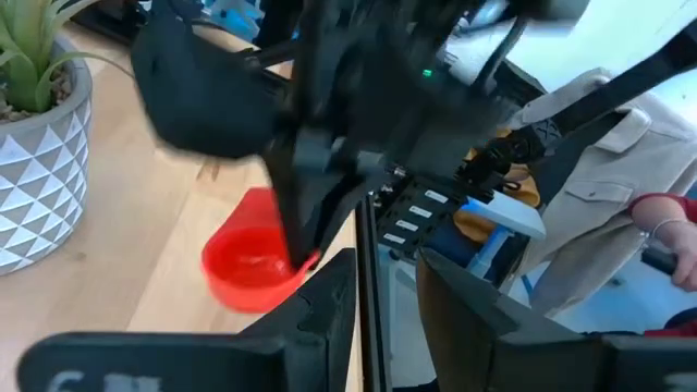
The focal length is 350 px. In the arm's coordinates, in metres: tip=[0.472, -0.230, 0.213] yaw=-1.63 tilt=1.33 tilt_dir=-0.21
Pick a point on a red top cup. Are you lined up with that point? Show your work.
Red top cup: at (253, 278)
Going straight down, the gripper lands: below the picture
Offset right in the picture ≈ -0.018 m
Offset up in the picture ≈ 0.061 m
Picture right, in the arm's axes = (cos(yaw), sin(yaw)) = (cos(-1.63), sin(-1.63)) = (-0.059, -0.998)
Picture up, in the arm's axes = (-sin(yaw), cos(yaw)) = (0.998, -0.059)
Move = offset right × picture right + offset up × picture up = -0.018 × (-0.059, -0.998) + 0.061 × (0.998, -0.059) = (0.062, 0.014) m
Goal = tip + move = (0.472, -0.230) + (0.062, 0.014) = (0.534, -0.216) m
Distance to move = √(0.062² + 0.014²) = 0.064 m
Lined up (within 0.02 m)? 0.064 ≥ 0.02, so no
